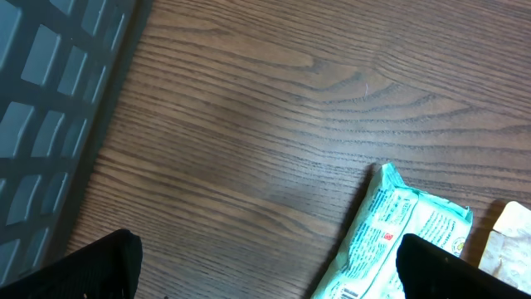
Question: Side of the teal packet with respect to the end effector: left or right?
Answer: Right.

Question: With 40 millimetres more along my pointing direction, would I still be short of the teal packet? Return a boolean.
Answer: True

